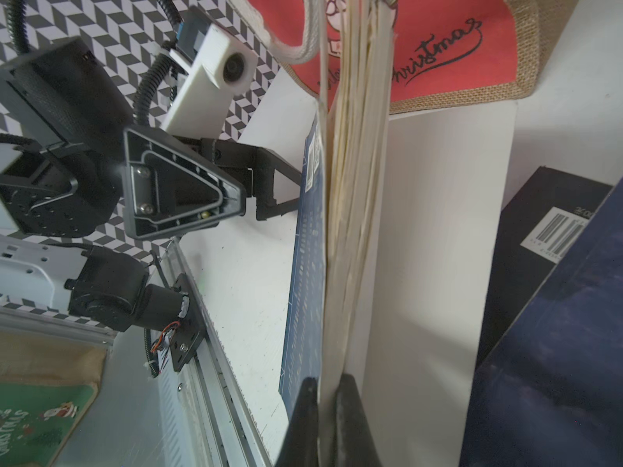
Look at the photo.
How much further from the lens than the spot at pixel (535, 398) is the spot at pixel (573, 215)? Roughly is fine.
Answer:
Around 4 cm
How much further from the lens than the spot at pixel (365, 147) is the spot at pixel (266, 346)? Roughly is fine.
Answer:
Around 17 cm
How much further from the lens than the spot at pixel (322, 334) is the spot at pixel (106, 347)? Roughly is fine.
Answer:
Around 51 cm
How much distance lies between the spot at pixel (266, 346) and the spot at pixel (106, 347), point to point? Roughly is fine.
Answer:
Around 56 cm
Find the distance between the spot at pixel (511, 357) and the camera. Roughly is fine.
Answer:
Around 11 cm
